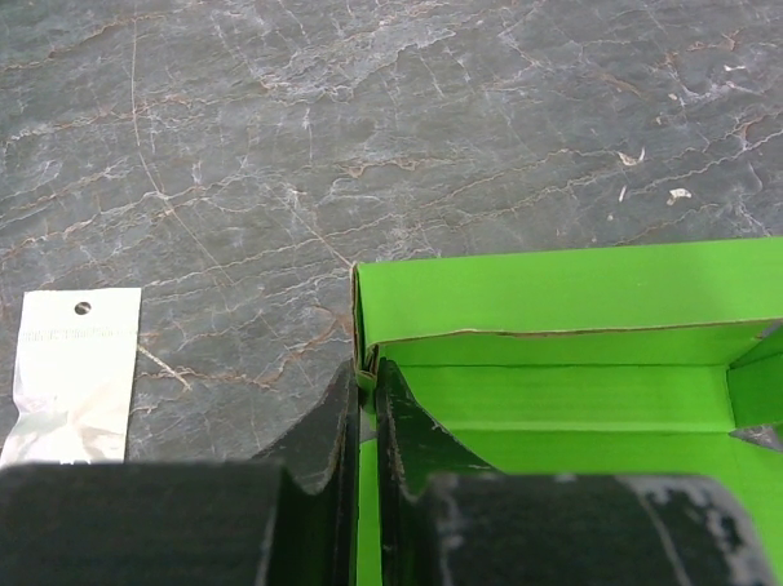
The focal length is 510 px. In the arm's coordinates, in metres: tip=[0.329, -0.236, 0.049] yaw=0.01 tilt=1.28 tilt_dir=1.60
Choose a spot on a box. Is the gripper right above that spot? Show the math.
Box: pixel (618, 360)
Where the gripper would land: (369, 377)
Offset right in the picture ≈ 0.084 m
Offset up in the picture ≈ 0.011 m
Picture right, in the arm's axes = (cos(yaw), sin(yaw)) = (cos(0.01), sin(0.01)) = (1.000, 0.010)
Picture up, in the arm's axes = (-sin(yaw), cos(yaw)) = (-0.010, 1.000)
Move = offset right · picture right + offset up · picture up = 0.084 · (1.000, 0.010) + 0.011 · (-0.010, 1.000) = (0.084, 0.012) m
Goal = tip + move = (0.329, -0.236) + (0.084, 0.012) = (0.413, -0.224) m
Distance to move = √(0.084² + 0.012²) = 0.085 m
Lined up (within 0.02 m)? 0.085 ≥ 0.02, so no
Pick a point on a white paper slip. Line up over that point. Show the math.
White paper slip: pixel (78, 334)
Where the gripper would land: (369, 377)
Offset right in the picture ≈ -0.117 m
Offset up in the picture ≈ 0.029 m
Picture right, in the arm's axes = (cos(yaw), sin(yaw)) = (cos(0.01), sin(0.01)) = (1.000, 0.010)
Picture up, in the arm's axes = (-sin(yaw), cos(yaw)) = (-0.010, 1.000)
Move = offset right · picture right + offset up · picture up = -0.117 · (1.000, 0.010) + 0.029 · (-0.010, 1.000) = (-0.117, 0.028) m
Goal = tip + move = (0.329, -0.236) + (-0.117, 0.028) = (0.212, -0.208) m
Distance to move = √((-0.117)² + 0.028²) = 0.120 m
Lined up before the move (within 0.02 m)? 0.120 ≥ 0.02, so no
